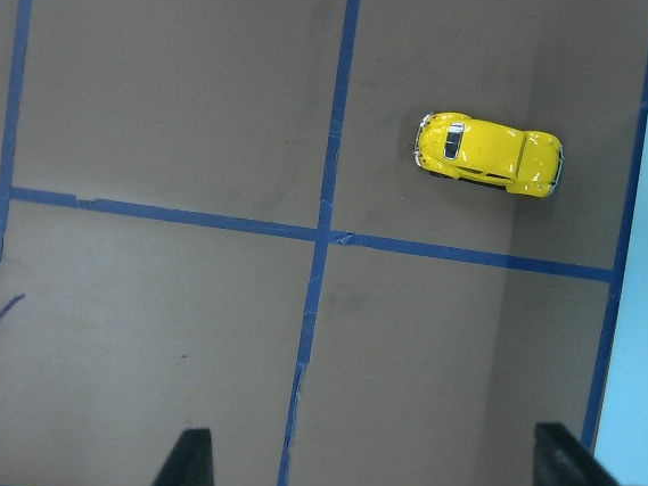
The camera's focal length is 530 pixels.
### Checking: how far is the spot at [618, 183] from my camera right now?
Close to 0.413 metres.

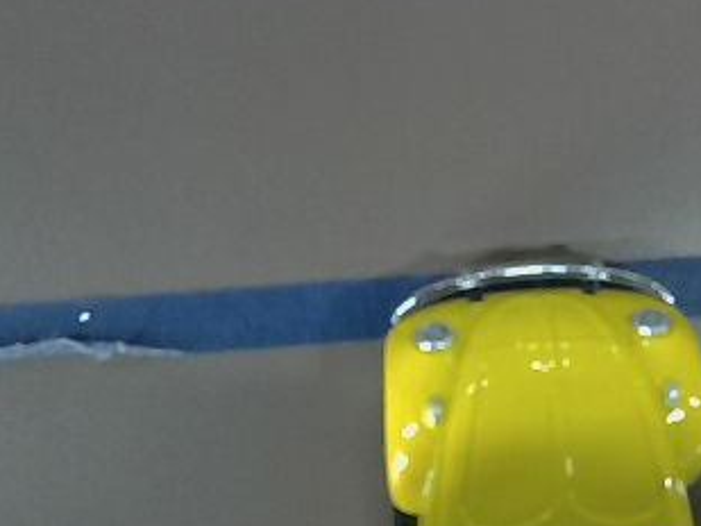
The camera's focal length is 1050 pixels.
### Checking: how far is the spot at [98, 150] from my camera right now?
Close to 0.171 metres.

